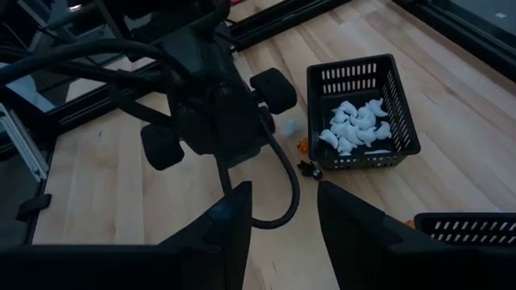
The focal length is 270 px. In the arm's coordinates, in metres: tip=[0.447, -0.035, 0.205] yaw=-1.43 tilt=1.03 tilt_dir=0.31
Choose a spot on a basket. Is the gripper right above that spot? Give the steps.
Basket: pixel (363, 113)
Where the gripper would land: (326, 282)
Offset right in the picture ≈ 0.079 m
Offset up in the picture ≈ 0.197 m
Picture right, in the arm's axes = (cos(yaw), sin(yaw)) = (cos(-1.43), sin(-1.43)) = (0.140, -0.990)
Picture up, in the arm's axes = (-sin(yaw), cos(yaw)) = (0.990, 0.140)
Move = offset right × picture right + offset up × picture up = 0.079 × (0.140, -0.990) + 0.197 × (0.990, 0.140) = (0.206, -0.051) m
New position = tip + move = (0.447, -0.035) + (0.206, -0.051) = (0.653, -0.086) m
Distance to move = √(0.206² + (-0.051)²) = 0.212 m
Lined up (within 0.02 m)? 0.212 ≥ 0.02, so no
